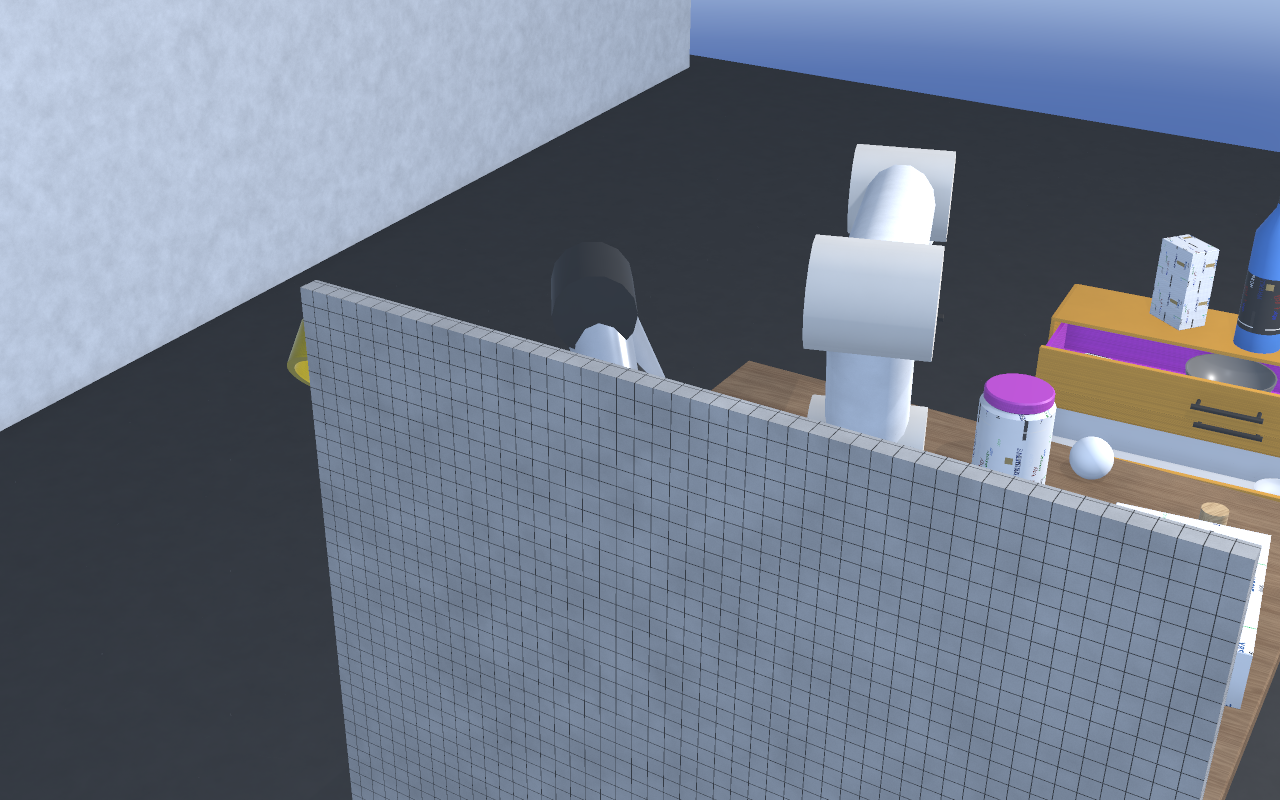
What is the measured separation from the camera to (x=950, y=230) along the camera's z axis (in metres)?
4.938

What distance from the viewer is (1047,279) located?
15.036 ft

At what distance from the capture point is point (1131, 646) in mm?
1028

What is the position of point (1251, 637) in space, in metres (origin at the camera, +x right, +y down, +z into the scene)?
(0.590, 0.229, 1.471)

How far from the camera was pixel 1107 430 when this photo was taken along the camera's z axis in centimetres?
322.6

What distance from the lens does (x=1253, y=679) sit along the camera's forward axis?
1.518 metres

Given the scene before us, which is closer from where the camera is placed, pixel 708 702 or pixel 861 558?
pixel 861 558

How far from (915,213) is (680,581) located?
0.572 m

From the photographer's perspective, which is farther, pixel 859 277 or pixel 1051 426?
pixel 1051 426

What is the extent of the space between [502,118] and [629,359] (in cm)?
405.8

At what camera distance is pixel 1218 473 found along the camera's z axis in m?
3.149

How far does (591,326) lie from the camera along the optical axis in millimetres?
1476

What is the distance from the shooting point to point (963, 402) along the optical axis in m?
3.866

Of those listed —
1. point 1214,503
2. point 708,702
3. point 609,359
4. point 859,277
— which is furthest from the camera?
point 1214,503

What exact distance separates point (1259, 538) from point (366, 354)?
969mm

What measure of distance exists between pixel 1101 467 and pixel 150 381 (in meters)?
2.776

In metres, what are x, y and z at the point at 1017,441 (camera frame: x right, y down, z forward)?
(0.440, 0.048, 1.779)
